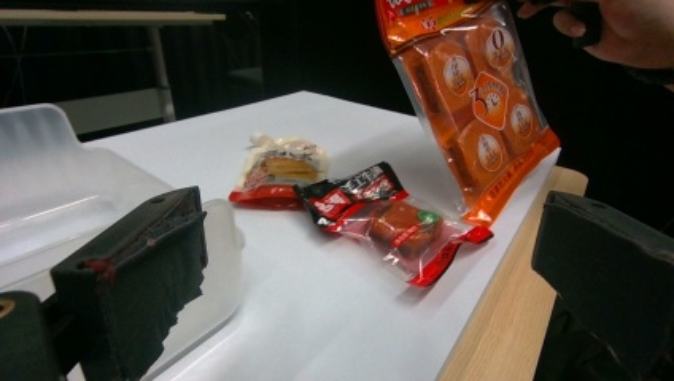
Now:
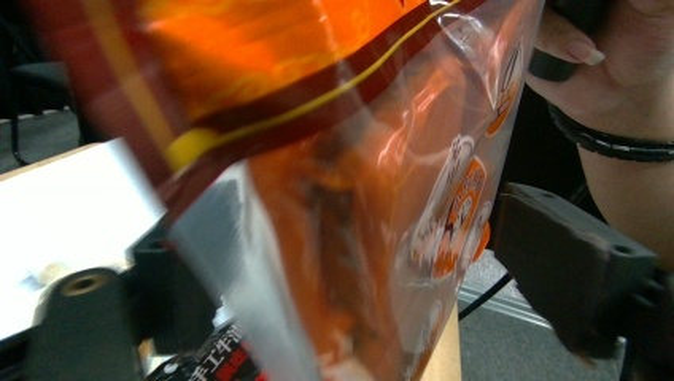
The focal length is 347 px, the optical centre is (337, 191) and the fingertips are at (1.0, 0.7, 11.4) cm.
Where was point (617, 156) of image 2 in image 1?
out of view
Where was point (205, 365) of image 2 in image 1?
[353, 183]
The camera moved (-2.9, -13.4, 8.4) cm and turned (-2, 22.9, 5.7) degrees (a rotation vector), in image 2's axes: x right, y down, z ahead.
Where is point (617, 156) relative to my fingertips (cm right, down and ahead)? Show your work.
In image 1: out of view, so can't triangulate
Depth ≈ 24.5 cm
Right of the camera ≈ 20.1 cm
Down from the camera ≈ -2.5 cm
From the fingertips = (right, down, depth) - fingertips = (20.1, -2.5, 24.5) - (1.0, 0.7, 11.4) = (19.1, -3.2, 13.1) cm
Between the fingers? no
